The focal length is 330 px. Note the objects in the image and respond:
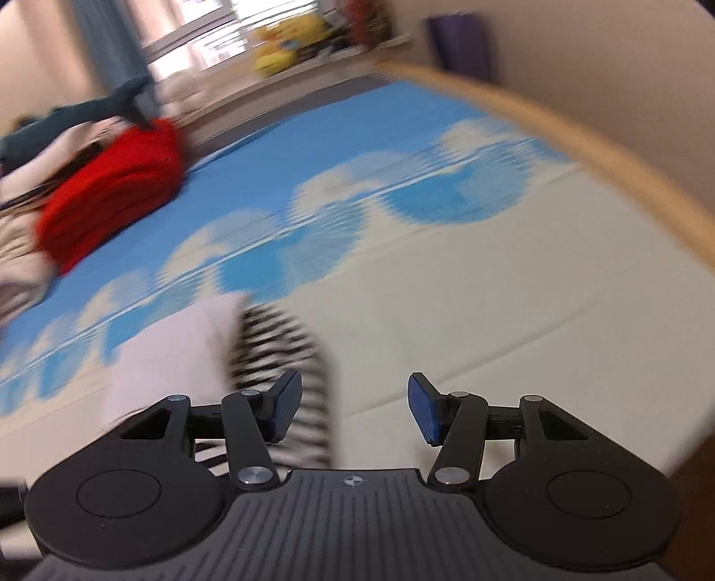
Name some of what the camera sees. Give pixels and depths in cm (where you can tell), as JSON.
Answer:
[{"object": "striped garment", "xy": [277, 344]}, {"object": "red folded blanket", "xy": [112, 188], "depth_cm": 71.8}]

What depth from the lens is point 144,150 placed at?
0.778m

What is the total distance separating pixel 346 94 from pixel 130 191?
74.8cm

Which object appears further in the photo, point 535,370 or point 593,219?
point 593,219

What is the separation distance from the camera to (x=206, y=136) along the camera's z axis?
3.730ft

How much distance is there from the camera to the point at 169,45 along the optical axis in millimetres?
1323

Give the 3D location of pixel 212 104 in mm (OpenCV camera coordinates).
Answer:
(-565, -766, 1066)

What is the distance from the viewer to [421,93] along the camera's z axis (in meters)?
0.766

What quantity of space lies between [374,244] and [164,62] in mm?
2046

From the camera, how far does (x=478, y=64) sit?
0.870 metres

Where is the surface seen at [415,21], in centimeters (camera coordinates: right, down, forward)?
(21.8, -103.3, 91.0)

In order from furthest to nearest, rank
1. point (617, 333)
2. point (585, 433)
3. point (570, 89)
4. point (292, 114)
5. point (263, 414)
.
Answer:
point (292, 114) > point (570, 89) > point (617, 333) > point (263, 414) > point (585, 433)

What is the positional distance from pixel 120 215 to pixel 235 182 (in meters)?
0.425

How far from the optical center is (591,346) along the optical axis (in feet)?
0.820

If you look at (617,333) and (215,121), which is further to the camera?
(215,121)

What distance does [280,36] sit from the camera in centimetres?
102.8

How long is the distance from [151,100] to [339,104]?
0.724 metres

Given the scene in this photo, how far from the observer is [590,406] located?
218mm
